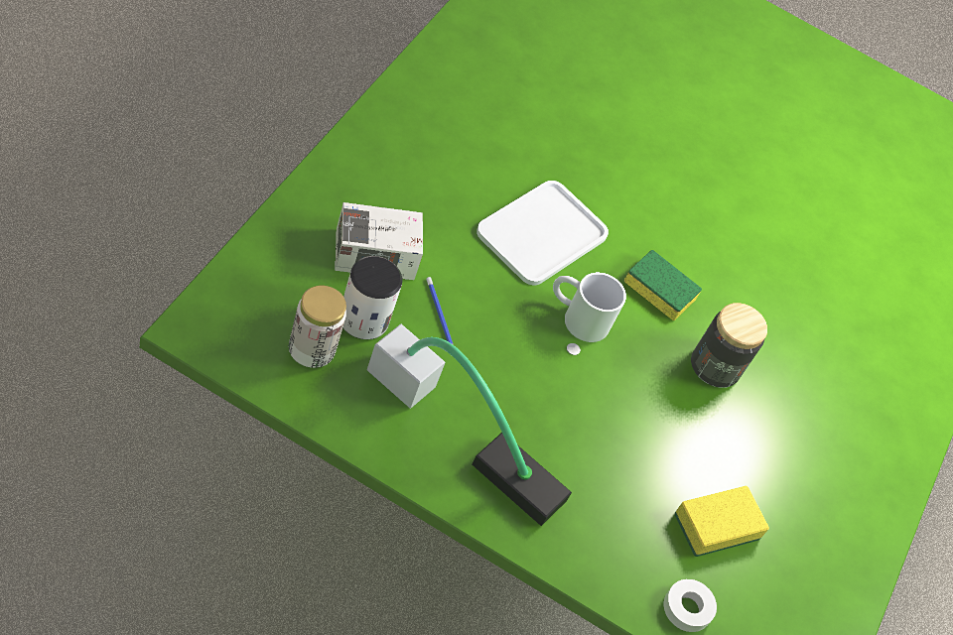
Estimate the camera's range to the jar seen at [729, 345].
about 2.17 m
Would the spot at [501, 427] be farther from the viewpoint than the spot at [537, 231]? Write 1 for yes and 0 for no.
0
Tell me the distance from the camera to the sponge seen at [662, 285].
about 2.30 m
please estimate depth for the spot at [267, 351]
about 2.10 m
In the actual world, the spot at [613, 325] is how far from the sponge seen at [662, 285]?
about 0.11 m
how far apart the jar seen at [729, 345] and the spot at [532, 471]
about 0.36 m
